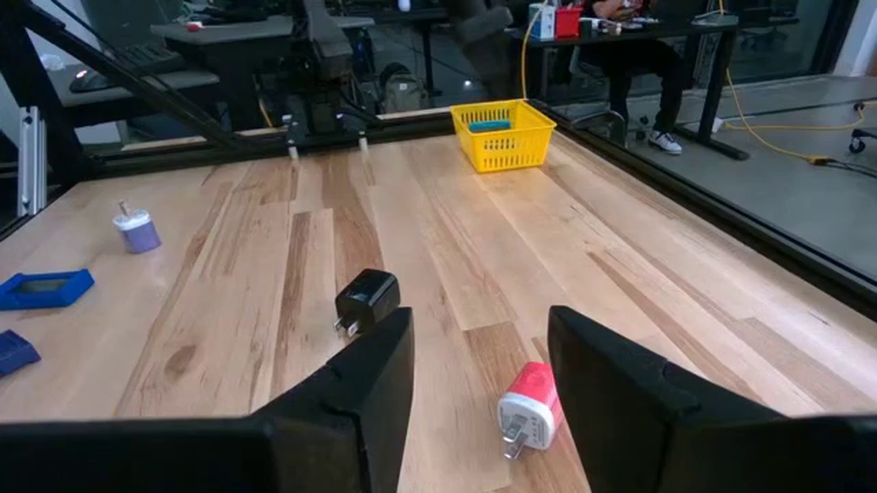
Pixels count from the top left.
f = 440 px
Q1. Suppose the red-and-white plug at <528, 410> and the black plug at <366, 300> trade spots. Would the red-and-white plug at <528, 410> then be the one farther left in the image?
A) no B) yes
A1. B) yes

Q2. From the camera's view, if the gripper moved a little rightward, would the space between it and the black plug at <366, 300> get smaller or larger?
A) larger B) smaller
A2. A) larger

